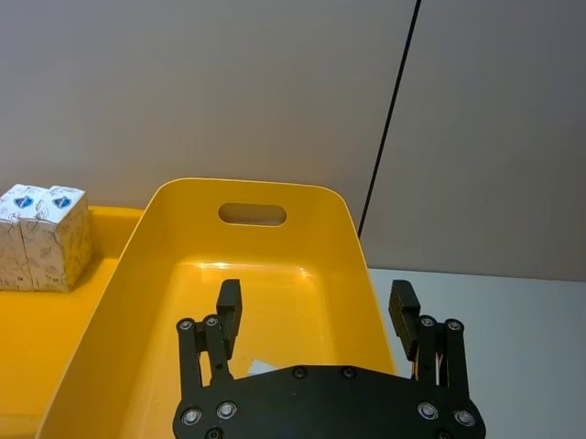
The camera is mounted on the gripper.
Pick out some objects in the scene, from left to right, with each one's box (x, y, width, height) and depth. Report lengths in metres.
white tissue pack: [0, 185, 47, 106], 0.353 m
yellow plastic bin: [0, 207, 142, 232], 0.353 m
white tissue pack: [20, 186, 72, 106], 0.344 m
yellow plastic bin: [38, 178, 356, 261], 0.459 m

